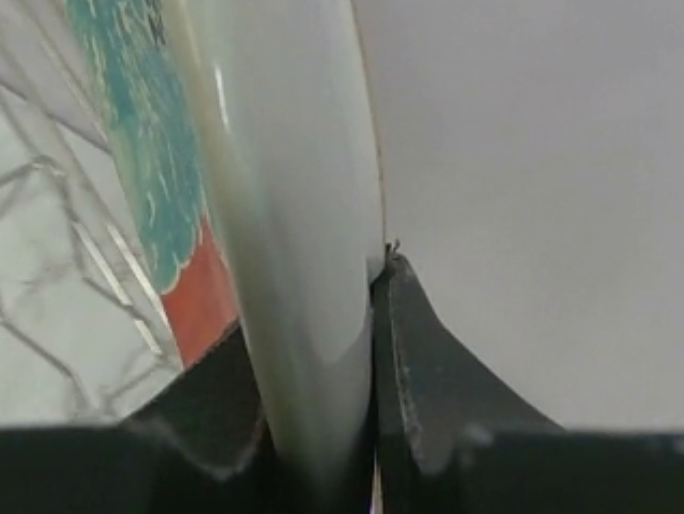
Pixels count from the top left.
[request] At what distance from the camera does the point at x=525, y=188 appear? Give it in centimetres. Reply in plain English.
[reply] Measured from the camera, the point at x=525, y=188 is 27.4 centimetres away.
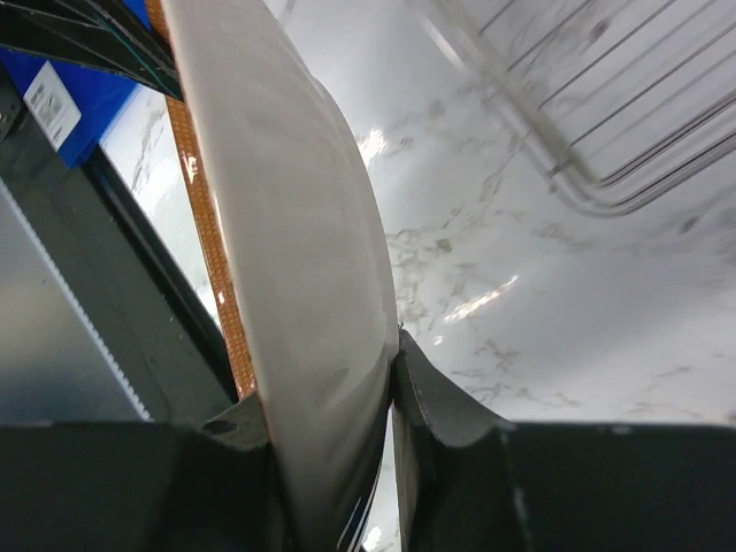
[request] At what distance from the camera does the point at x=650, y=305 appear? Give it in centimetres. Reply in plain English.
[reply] Measured from the camera, the point at x=650, y=305 is 28.4 centimetres away.
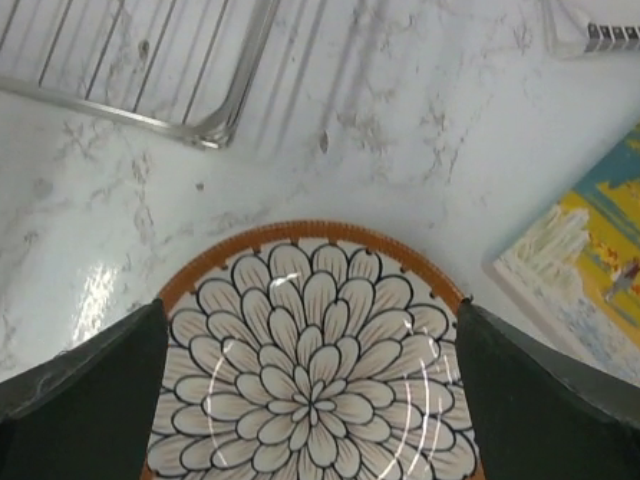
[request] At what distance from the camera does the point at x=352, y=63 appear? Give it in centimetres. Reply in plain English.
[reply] Measured from the camera, the point at x=352, y=63 is 35.4 centimetres away.
